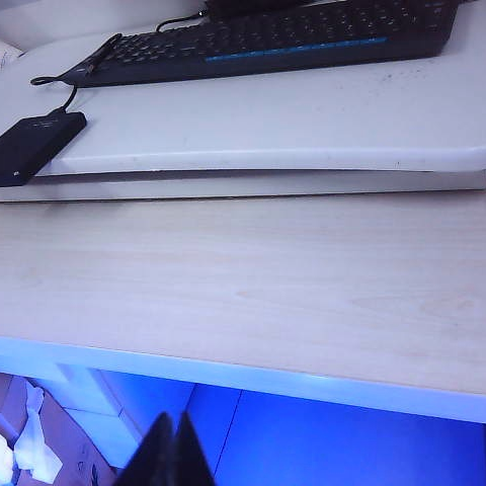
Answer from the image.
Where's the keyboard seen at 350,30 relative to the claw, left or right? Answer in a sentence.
To bring the tool in line with the keyboard seen at 350,30, nudge it right.

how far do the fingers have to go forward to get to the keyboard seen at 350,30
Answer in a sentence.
In the pointing direction, the distance still to close between the jaws and the keyboard seen at 350,30 is 41.9 centimetres.

